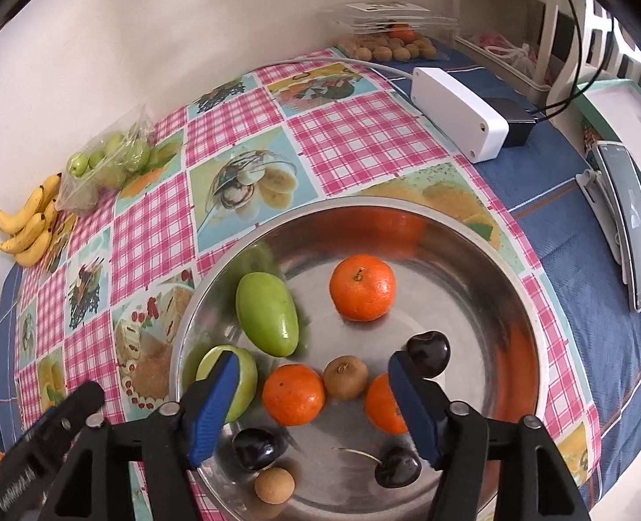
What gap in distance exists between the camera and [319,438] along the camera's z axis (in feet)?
0.471

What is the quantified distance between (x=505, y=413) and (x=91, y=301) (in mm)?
403

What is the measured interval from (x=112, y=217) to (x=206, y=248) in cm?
18.7

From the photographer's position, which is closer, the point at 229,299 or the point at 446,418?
the point at 446,418

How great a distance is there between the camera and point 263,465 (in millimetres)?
128

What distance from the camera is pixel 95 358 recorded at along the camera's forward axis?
0.198 m

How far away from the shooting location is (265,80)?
1.085 ft

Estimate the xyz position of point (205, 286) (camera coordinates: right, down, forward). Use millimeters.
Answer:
(-76, 16, 166)

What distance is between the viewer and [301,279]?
188 millimetres

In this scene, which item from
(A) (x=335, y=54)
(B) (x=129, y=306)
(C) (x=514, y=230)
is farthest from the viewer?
(A) (x=335, y=54)

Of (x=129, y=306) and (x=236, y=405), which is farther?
(x=129, y=306)

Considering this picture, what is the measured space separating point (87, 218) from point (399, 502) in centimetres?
49.9

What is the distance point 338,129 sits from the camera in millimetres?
249

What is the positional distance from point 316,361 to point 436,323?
0.082 meters

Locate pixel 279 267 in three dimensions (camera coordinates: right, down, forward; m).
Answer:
(-0.028, 0.005, 0.186)

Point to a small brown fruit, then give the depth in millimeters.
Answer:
(345,377), 135 millimeters

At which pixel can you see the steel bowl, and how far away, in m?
(511, 291), 0.130 m

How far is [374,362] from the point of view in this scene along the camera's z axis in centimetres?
15.9

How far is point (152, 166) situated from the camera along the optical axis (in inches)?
11.68
